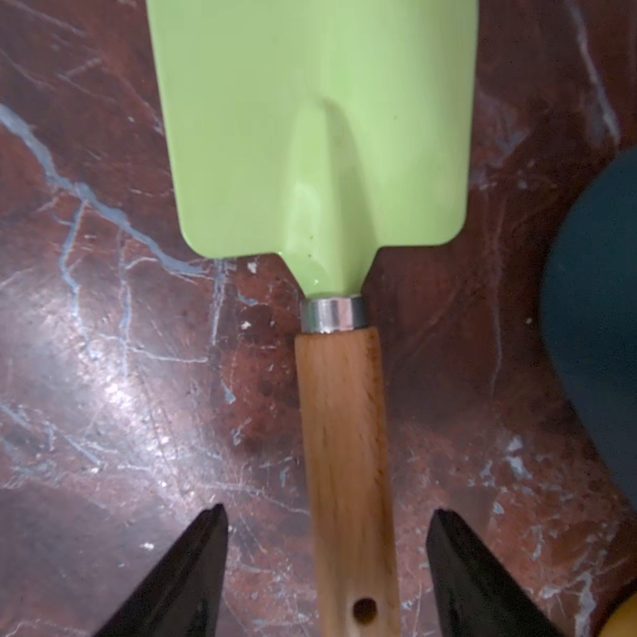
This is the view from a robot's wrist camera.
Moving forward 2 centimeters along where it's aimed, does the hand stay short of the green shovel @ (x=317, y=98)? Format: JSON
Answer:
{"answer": true}
